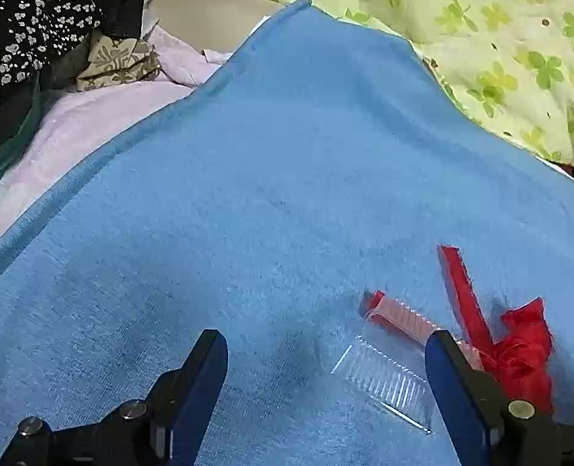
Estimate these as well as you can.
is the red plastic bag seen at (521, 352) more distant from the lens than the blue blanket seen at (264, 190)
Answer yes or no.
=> no
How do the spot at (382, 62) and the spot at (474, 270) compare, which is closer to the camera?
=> the spot at (474, 270)
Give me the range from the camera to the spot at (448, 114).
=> 51.2 centimeters
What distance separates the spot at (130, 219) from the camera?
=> 25.5 centimeters
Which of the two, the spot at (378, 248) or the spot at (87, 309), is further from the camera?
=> the spot at (378, 248)
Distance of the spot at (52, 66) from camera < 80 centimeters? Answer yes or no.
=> yes
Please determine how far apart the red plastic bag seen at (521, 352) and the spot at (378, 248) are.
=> 13.8 centimeters
